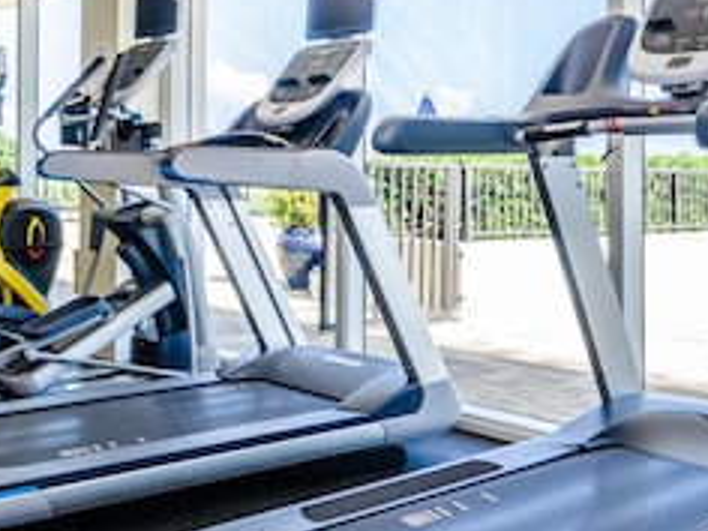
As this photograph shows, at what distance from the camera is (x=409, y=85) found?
5308 mm

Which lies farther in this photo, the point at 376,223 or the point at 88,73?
the point at 88,73

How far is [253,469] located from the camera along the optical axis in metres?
3.44

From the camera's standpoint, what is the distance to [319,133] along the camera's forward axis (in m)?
3.89

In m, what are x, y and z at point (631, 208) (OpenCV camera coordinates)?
(1.01, -0.23, 4.21)

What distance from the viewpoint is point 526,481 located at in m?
3.03

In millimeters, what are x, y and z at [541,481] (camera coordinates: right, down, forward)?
(479, 571, 3036)

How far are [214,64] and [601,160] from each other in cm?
252

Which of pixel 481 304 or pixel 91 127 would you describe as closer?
pixel 91 127

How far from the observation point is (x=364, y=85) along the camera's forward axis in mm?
5204

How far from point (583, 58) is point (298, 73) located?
1044 mm

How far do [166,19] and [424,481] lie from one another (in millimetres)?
2340

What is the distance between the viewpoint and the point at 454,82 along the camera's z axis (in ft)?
17.0

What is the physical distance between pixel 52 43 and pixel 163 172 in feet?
13.3

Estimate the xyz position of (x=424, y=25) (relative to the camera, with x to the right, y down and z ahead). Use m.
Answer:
(0.34, -1.20, 5.27)

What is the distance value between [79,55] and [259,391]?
3.28 metres

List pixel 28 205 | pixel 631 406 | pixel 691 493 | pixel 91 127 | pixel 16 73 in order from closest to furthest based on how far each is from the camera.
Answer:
pixel 691 493, pixel 631 406, pixel 91 127, pixel 28 205, pixel 16 73

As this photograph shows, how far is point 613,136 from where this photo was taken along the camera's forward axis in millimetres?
3284

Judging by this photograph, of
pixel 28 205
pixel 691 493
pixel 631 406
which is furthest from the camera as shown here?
pixel 28 205

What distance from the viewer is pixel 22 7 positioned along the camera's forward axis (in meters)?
7.02

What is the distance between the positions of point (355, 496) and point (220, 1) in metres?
4.17

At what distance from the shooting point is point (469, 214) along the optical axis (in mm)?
6414

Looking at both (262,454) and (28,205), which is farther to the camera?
(28,205)
